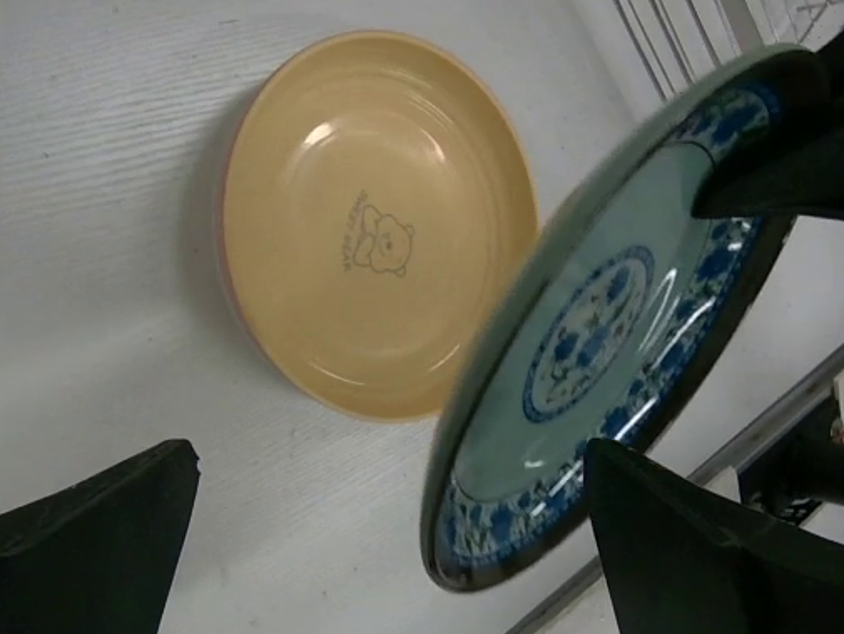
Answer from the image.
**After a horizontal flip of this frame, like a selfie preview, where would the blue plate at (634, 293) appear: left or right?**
left

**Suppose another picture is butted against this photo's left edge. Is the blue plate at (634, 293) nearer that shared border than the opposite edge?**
no

